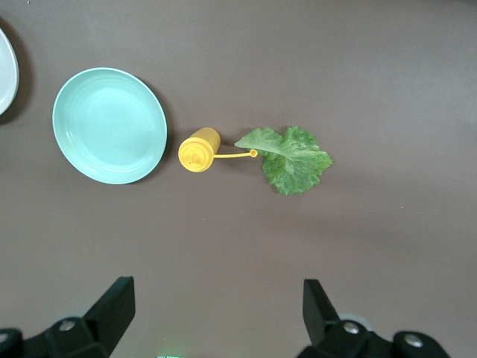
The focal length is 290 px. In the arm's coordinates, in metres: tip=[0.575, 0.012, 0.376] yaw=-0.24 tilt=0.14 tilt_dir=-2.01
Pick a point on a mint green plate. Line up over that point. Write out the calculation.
Mint green plate: at (109, 127)
Where the gripper would land: (237, 160)
Gap right in the picture ≈ -0.229 m
Gap up in the picture ≈ 0.063 m
Picture right, in the arm's axes = (cos(yaw), sin(yaw)) = (cos(-0.24), sin(-0.24)) = (0.971, -0.238)
Picture up, in the arm's axes = (-sin(yaw), cos(yaw)) = (0.238, 0.971)
Move = gap right * picture right + gap up * picture up = -0.229 * (0.971, -0.238) + 0.063 * (0.238, 0.971) = (-0.207, 0.116) m
Goal = tip + move = (0.575, 0.012) + (-0.207, 0.116) = (0.368, 0.128) m
Distance to move = sqrt((-0.207)^2 + 0.116^2) = 0.237 m
Already lined up (within 0.02 m)? 0.237 >= 0.02, so no
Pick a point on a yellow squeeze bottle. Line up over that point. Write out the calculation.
Yellow squeeze bottle: at (197, 151)
Where the gripper would land: (237, 160)
Gap right in the picture ≈ -0.048 m
Gap up in the picture ≈ 0.042 m
Picture right, in the arm's axes = (cos(yaw), sin(yaw)) = (cos(-0.24), sin(-0.24)) = (0.971, -0.238)
Picture up, in the arm's axes = (-sin(yaw), cos(yaw)) = (0.238, 0.971)
Move = gap right * picture right + gap up * picture up = -0.048 * (0.971, -0.238) + 0.042 * (0.238, 0.971) = (-0.037, 0.052) m
Goal = tip + move = (0.575, 0.012) + (-0.037, 0.052) = (0.538, 0.064) m
Distance to move = sqrt((-0.037)^2 + 0.052^2) = 0.064 m
Already lined up (within 0.02 m)? 0.064 >= 0.02, so no
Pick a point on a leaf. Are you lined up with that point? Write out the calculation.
Leaf: at (294, 164)
Where the gripper would land: (237, 160)
Gap right in the picture ≈ 0.098 m
Gap up in the picture ≈ -0.003 m
Picture right, in the arm's axes = (cos(yaw), sin(yaw)) = (cos(-0.24), sin(-0.24)) = (0.971, -0.238)
Picture up, in the arm's axes = (-sin(yaw), cos(yaw)) = (0.238, 0.971)
Move = gap right * picture right + gap up * picture up = 0.098 * (0.971, -0.238) + (-0.003) * (0.238, 0.971) = (0.094, -0.026) m
Goal = tip + move = (0.575, 0.012) + (0.094, -0.026) = (0.669, -0.014) m
Distance to move = sqrt(0.094^2 + (-0.026)^2) = 0.098 m
Lined up (within 0.02 m)? 0.098 >= 0.02, so no
